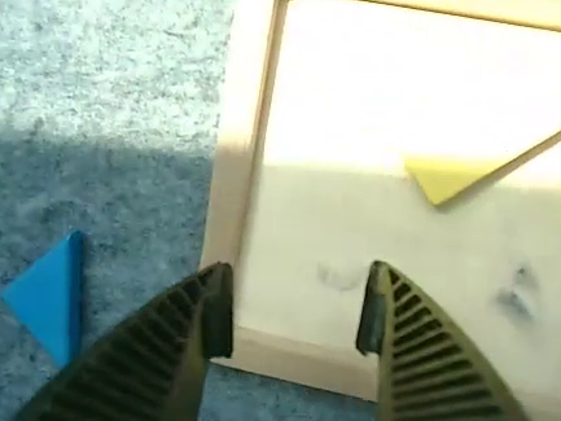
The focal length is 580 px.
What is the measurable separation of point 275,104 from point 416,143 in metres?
0.041

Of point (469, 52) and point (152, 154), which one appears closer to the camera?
point (469, 52)

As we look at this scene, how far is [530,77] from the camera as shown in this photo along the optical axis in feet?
0.500

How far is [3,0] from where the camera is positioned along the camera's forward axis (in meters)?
0.175

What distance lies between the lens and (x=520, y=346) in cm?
17.1

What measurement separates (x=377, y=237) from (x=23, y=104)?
11.7 cm

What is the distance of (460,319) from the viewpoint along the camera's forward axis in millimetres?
172

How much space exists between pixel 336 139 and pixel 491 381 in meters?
0.088

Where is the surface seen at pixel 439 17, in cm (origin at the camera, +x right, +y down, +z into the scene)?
(4.3, -5.2, 15.4)

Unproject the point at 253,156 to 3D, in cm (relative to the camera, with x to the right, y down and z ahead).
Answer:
(-0.8, -1.6, 17.0)

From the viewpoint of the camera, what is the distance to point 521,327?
6.67 inches

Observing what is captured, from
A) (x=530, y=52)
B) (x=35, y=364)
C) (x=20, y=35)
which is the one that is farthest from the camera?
(x=35, y=364)

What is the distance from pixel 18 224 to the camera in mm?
192

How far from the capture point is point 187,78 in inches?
6.74

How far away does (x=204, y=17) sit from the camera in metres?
0.166

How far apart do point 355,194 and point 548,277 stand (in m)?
0.058

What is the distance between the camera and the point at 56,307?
0.610ft

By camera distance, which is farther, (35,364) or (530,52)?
(35,364)

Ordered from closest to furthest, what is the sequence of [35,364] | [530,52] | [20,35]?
[530,52] < [20,35] < [35,364]

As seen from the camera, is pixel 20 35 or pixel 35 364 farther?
pixel 35 364

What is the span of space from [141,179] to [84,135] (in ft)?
0.074

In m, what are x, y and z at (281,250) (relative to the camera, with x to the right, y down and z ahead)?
(0.000, 0.012, 0.176)

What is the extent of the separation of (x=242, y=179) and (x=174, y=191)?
0.082 feet
